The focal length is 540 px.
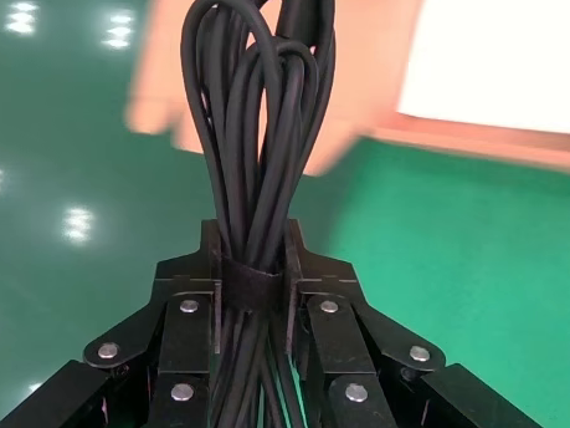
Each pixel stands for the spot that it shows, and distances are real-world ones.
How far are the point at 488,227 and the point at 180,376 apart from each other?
1.073ft

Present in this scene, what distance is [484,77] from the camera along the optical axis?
38.6cm

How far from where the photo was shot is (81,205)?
61.3 cm

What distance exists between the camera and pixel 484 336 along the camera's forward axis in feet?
1.260

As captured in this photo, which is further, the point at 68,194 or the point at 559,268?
the point at 68,194

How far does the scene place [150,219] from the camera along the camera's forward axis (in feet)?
1.805

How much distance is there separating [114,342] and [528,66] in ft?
1.141

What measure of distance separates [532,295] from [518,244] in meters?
0.034

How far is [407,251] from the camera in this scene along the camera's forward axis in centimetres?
41.2

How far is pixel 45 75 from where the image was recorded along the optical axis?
2.124 feet

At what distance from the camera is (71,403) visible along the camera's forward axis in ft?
0.298

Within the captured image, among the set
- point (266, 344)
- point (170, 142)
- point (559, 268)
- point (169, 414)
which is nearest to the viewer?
point (169, 414)

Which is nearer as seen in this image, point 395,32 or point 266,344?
point 266,344

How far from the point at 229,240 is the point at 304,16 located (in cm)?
6.3

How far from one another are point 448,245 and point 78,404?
1.121 ft

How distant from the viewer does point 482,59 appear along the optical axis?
387 millimetres

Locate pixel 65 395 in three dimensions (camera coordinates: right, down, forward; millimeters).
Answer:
(-40, 33, 92)

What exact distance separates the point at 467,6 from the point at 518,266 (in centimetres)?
18.1

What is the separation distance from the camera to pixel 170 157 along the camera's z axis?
0.535 metres

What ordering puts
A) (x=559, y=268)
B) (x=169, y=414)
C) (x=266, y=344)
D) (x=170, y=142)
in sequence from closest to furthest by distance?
1. (x=169, y=414)
2. (x=266, y=344)
3. (x=559, y=268)
4. (x=170, y=142)

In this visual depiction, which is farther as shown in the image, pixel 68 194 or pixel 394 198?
pixel 68 194

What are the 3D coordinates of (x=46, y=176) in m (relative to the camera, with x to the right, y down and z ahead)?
(-0.301, -0.048, 0.653)

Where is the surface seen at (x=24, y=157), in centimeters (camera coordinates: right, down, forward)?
(-34.4, -7.5, 67.9)
